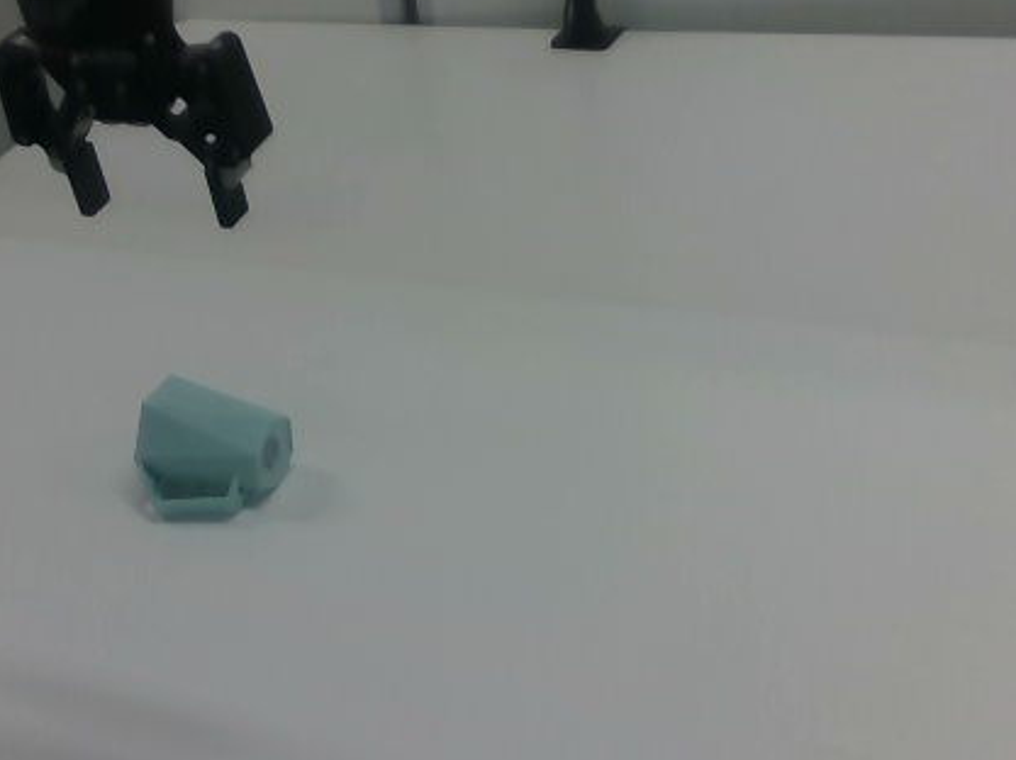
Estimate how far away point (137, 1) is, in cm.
71.3
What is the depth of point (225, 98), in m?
0.727
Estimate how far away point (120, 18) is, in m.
0.711
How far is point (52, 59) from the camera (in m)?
0.763
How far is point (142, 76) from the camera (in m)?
0.743
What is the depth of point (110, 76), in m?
0.741
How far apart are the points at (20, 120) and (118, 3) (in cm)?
12.0
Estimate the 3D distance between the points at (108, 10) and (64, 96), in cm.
7.4
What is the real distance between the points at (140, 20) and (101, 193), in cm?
13.6
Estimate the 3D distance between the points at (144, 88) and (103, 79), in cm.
2.9
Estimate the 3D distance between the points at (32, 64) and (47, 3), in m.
0.079
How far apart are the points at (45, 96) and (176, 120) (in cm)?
10.5
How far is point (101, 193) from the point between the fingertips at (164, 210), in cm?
4.4
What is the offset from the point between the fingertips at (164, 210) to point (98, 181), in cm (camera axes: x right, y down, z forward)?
-3.9, -1.8, 1.5
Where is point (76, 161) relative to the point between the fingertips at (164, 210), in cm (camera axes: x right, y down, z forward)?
-4.7, -2.6, -0.3
